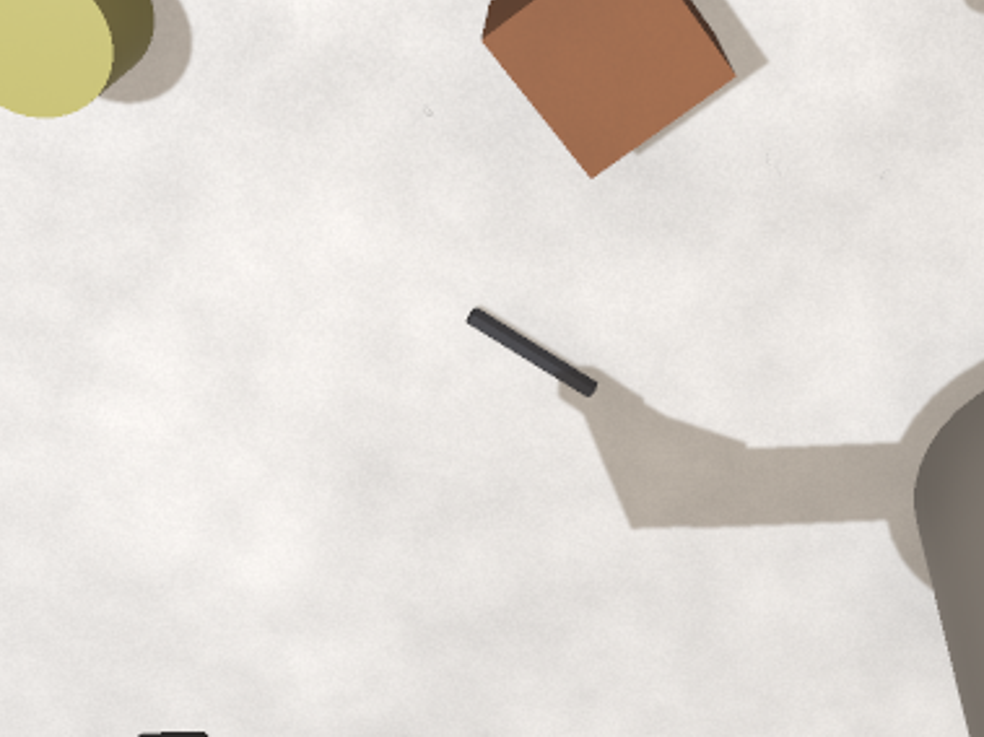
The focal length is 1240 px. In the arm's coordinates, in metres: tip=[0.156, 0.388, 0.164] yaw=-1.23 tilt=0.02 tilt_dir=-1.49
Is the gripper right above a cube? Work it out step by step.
Cube: pixel (606, 42)
Spot straight below the gripper: (634, 235)
Gap right in the picture ≈ -0.005 m
Gap up in the picture ≈ 0.048 m
Picture right, in the arm's axes = (cos(yaw), sin(yaw)) = (cos(-1.23), sin(-1.23)) = (0.334, -0.942)
Picture up, in the arm's axes = (-sin(yaw), cos(yaw)) = (0.942, 0.334)
Move = gap right × picture right + gap up × picture up = -0.005 × (0.334, -0.942) + 0.048 × (0.942, 0.334) = (0.044, 0.021) m
Goal = tip + move = (0.156, 0.388) + (0.044, 0.021) = (0.200, 0.409) m
Distance to move = √(0.044² + 0.021²) = 0.049 m
Lined up (within 0.02 m)? 0.049 ≥ 0.02, so no
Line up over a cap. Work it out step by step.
Cap: pixel (50, 27)
Spot straight below the gripper: (634, 235)
Gap right in the picture ≈ -0.097 m
Gap up in the picture ≈ 0.052 m
Picture right, in the arm's axes = (cos(yaw), sin(yaw)) = (cos(-1.23), sin(-1.23)) = (0.334, -0.942)
Picture up, in the arm's axes = (-sin(yaw), cos(yaw)) = (0.942, 0.334)
Move = gap right × picture right + gap up × picture up = -0.097 × (0.334, -0.942) + 0.052 × (0.942, 0.334) = (0.017, 0.109) m
Goal = tip + move = (0.156, 0.388) + (0.017, 0.109) = (0.173, 0.497) m
Distance to move = √(0.017² + 0.109²) = 0.110 m
Already lined up (within 0.02 m)? 0.110 ≥ 0.02, so no
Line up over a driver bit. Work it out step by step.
Driver bit: pixel (530, 351)
Spot straight below the gripper: (634, 235)
Gap right in the picture ≈ -0.022 m
Gap up in the picture ≈ -0.023 m
Picture right, in the arm's axes = (cos(yaw), sin(yaw)) = (cos(-1.23), sin(-1.23)) = (0.334, -0.942)
Picture up, in the arm's axes = (-sin(yaw), cos(yaw)) = (0.942, 0.334)
Move = gap right × picture right + gap up × picture up = -0.022 × (0.334, -0.942) + (-0.023) × (0.942, 0.334) = (-0.029, 0.013) m
Goal = tip + move = (0.156, 0.388) + (-0.029, 0.013) = (0.127, 0.401) m
Distance to move = √((-0.029)² + 0.013²) = 0.032 m
Already lined up (within 0.02 m)? 0.032 ≥ 0.02, so no
